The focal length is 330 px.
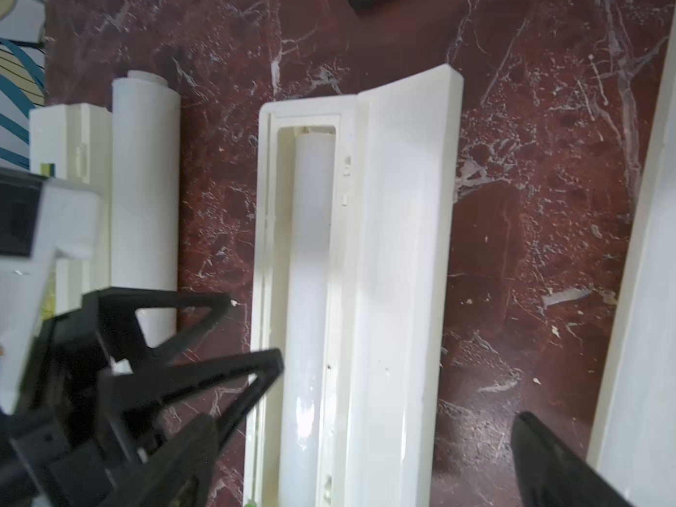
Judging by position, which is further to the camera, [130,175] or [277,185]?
[130,175]

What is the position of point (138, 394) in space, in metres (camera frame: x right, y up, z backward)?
(-0.079, -0.052, -0.138)

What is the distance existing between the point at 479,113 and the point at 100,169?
1.307 feet

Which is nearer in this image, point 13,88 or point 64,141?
point 64,141

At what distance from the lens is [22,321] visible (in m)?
0.152

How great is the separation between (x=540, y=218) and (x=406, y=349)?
14.4 centimetres

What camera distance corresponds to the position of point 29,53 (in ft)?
1.945

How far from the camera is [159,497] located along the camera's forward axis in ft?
0.247

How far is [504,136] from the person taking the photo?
253 millimetres

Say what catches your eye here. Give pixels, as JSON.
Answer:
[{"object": "plastic wrap roll", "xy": [311, 284]}]

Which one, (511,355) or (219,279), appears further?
(219,279)

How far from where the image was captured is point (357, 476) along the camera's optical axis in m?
0.249

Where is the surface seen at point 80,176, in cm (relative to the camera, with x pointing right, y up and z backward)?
(-27.9, 7.9, -37.8)

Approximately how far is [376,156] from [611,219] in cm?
17.7

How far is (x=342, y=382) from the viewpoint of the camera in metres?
0.250

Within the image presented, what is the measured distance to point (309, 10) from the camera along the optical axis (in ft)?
1.076

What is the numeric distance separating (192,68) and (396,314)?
380 mm

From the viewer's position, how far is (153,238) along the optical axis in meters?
0.389
